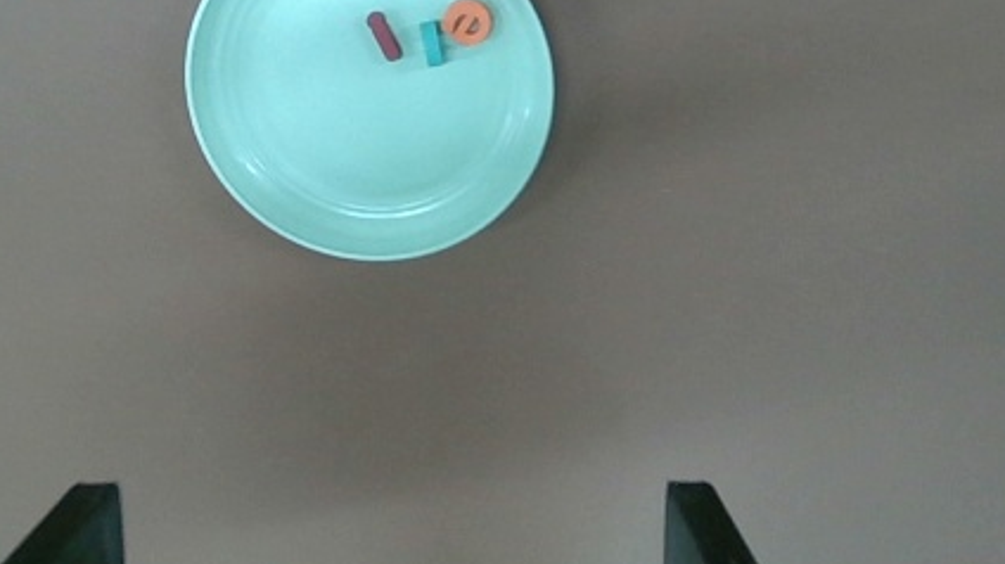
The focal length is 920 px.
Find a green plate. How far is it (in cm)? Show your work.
Location: (370, 157)
Endpoints: (188, 82), (553, 82)
Size in the image = 553 − 188 = 365 px
Real size ≈ 19.6 cm
Distance from the camera = focal length × real size ÷ size in the image = 920 × 19.6 ÷ 365 = 49.4 cm
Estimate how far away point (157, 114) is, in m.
0.524
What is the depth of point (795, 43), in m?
0.502
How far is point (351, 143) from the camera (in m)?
0.520
